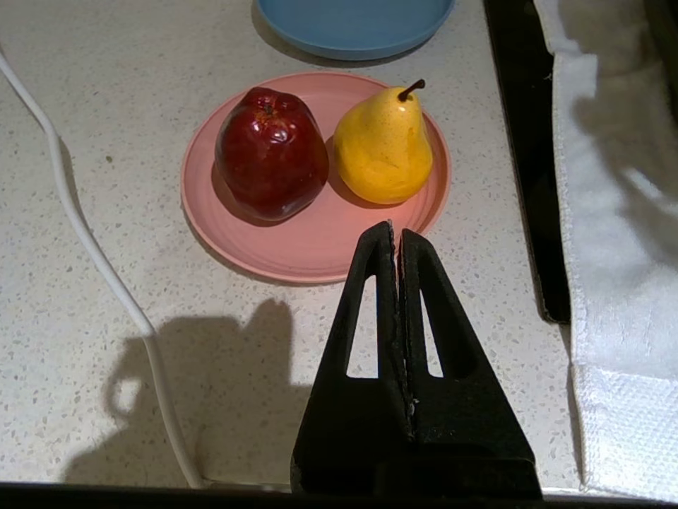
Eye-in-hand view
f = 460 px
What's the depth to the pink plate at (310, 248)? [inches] around 12.4 in
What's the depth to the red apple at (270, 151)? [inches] around 10.5 in
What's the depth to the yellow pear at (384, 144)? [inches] around 11.2 in
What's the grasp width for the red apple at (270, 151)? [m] around 0.067 m
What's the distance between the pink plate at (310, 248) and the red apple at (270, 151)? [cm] around 7.6 cm
